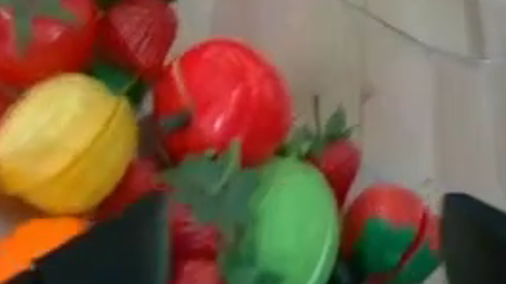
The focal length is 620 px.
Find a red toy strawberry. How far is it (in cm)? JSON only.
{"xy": [137, 39], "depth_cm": 25.9}
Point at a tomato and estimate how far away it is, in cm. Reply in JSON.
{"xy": [25, 18], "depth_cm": 23.5}
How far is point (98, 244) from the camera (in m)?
0.08
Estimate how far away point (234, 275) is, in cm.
22.5
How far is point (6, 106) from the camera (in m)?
0.24
